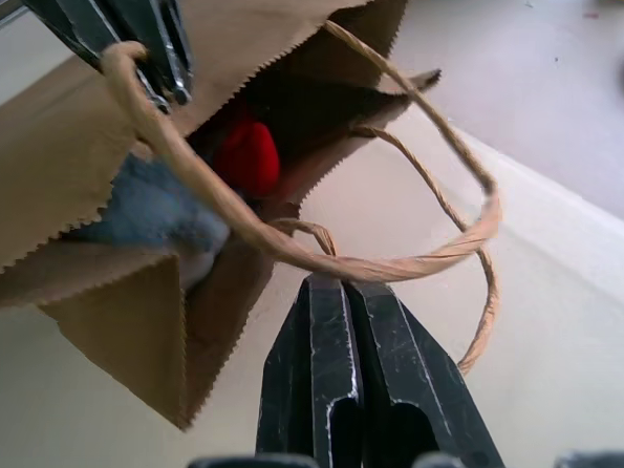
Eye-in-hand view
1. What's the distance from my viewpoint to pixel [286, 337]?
Approximately 6.9cm.
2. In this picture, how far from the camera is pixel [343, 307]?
Approximately 7.3cm.
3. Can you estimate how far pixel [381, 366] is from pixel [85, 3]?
Approximately 10.1cm.
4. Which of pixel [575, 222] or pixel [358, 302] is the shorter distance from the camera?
Pixel [358, 302].
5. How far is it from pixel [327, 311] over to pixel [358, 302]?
Approximately 0.7cm.
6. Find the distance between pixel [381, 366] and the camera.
Approximately 6.1cm.
